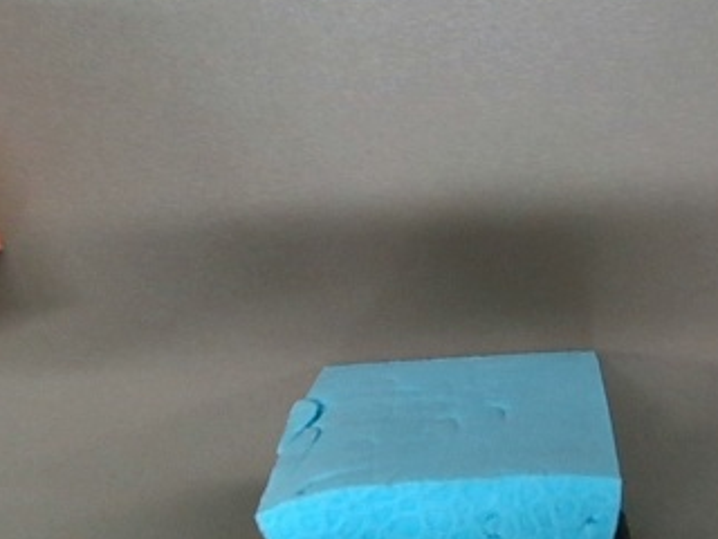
(1) How much greater is the camera distance to the spot at (288, 131) than to the spot at (342, 499)?
(A) 5.4 cm
(B) 2.6 cm
(C) 1.8 cm
(D) 3.8 cm
Solution: (A)
(2) Quick one: depth of the block near (447, 531)?
(A) 26.0 cm
(B) 36.6 cm
(C) 18.5 cm
(D) 13.1 cm
Solution: (D)
(3) The spot at (382, 277) — depth?
(A) 13.1 cm
(B) 19.0 cm
Solution: (B)
(4) The spot at (577, 93) is how far from the camera?
(A) 37.9 cm
(B) 8.0 cm
(C) 3.7 cm
(D) 17.5 cm
Solution: (D)
(5) Distance of the spot at (707, 385) from the lens?
(A) 136.7 cm
(B) 35.9 cm
(C) 18.4 cm
(D) 70.1 cm
Solution: (C)
(6) I want to know how far the spot at (236, 187) is from the camera.
(A) 33.4 cm
(B) 19.1 cm
(C) 10.9 cm
(D) 58.5 cm
Solution: (B)
(7) Quick one: depth of the spot at (393, 180)?
(A) 36.5 cm
(B) 141.1 cm
(C) 18.5 cm
(D) 71.7 cm
Solution: (C)
